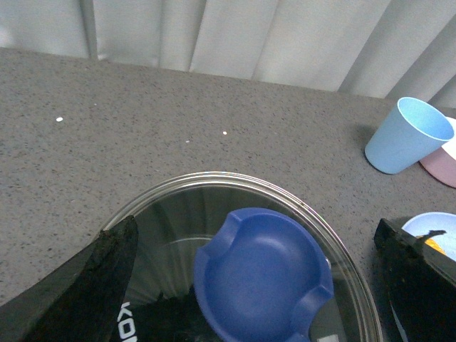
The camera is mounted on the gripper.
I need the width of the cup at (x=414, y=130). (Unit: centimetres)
6.6 cm
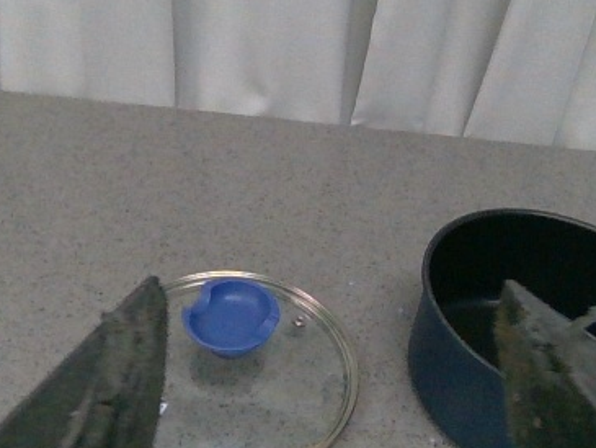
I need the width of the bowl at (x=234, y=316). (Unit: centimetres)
5.5 cm
